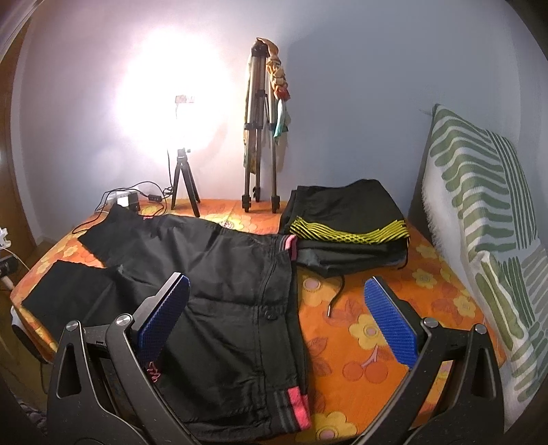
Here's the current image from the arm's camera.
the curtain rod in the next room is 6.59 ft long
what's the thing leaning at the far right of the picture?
it's a pillow with green and white stripes.
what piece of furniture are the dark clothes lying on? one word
bed
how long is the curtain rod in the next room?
6.59 ft
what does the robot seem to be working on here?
folding clothes
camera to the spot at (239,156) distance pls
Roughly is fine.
0.63 metres
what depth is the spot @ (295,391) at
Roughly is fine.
0.17 metres
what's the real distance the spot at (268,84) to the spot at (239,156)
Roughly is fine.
0.24 metres
